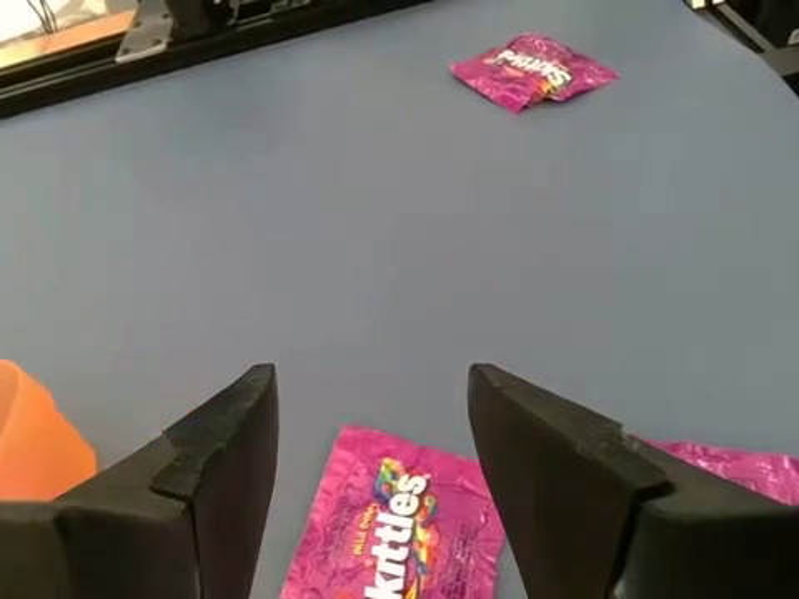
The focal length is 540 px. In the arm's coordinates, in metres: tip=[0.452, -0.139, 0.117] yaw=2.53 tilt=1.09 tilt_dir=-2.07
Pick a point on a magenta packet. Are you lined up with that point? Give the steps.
Magenta packet: at (403, 539)
Where the gripper would land, going straight down: (422, 565)
Offset right in the image ≈ -0.005 m
Offset up in the image ≈ 0.010 m
Image right, in the arm's axes = (cos(yaw), sin(yaw)) = (cos(2.53), sin(2.53)) = (-0.819, 0.574)
Image up, in the arm's axes = (-sin(yaw), cos(yaw)) = (-0.574, -0.819)
Move = offset right · image right + offset up · image up = -0.005 · (-0.819, 0.574) + 0.010 · (-0.574, -0.819) = (-0.002, -0.011) m
Target = tip + move = (0.452, -0.139) + (-0.002, -0.011) = (0.450, -0.150) m
Distance to move = √((-0.002)² + (-0.011)²) = 0.011 m
Lined up (within 0.02 m)? 0.011 < 0.02, so yes
